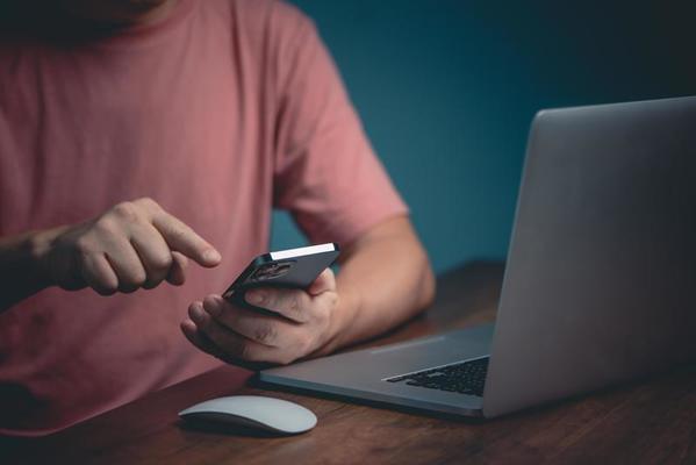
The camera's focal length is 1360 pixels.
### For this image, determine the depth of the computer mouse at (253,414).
Roughly 109.4 cm from the viewpoint.

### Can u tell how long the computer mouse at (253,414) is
That's around 11.0 cm.

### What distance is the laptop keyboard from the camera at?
120.7 cm, roughly.

